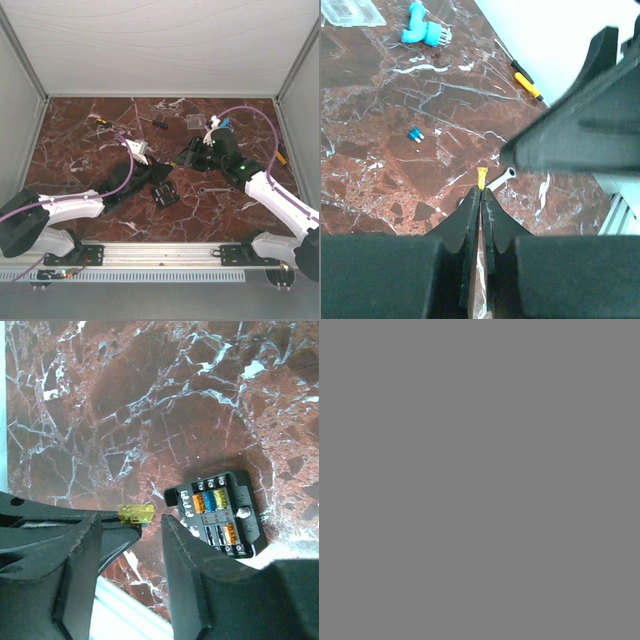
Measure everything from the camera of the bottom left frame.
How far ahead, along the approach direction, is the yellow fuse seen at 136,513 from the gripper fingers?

Approximately 0.006 m.

